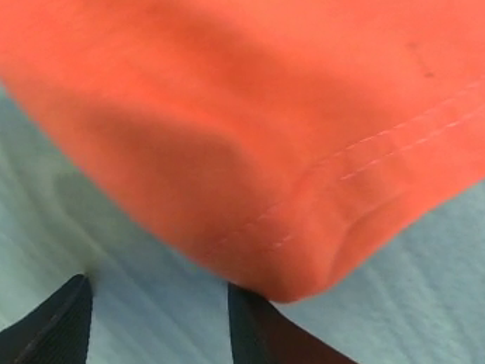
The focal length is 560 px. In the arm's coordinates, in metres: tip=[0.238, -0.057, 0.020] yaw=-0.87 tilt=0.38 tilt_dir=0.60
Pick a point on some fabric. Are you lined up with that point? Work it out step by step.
Fabric: at (281, 62)
Where the gripper would land: (157, 277)
Gap right in the picture ≈ 0.029 m
Gap up in the picture ≈ 0.059 m
Picture right, in the arm's axes = (cos(yaw), sin(yaw)) = (cos(-0.87), sin(-0.87)) = (0.645, -0.764)
Picture up, in the arm's axes = (-sin(yaw), cos(yaw)) = (0.764, 0.645)
Move = gap right × picture right + gap up × picture up = 0.029 × (0.645, -0.764) + 0.059 × (0.764, 0.645) = (0.064, 0.016) m
Target = tip + move = (0.238, -0.057) + (0.064, 0.016) = (0.302, -0.041) m
Distance to move = √(0.064² + 0.016²) = 0.066 m
Lined up (within 0.02 m)? 0.066 ≥ 0.02, so no
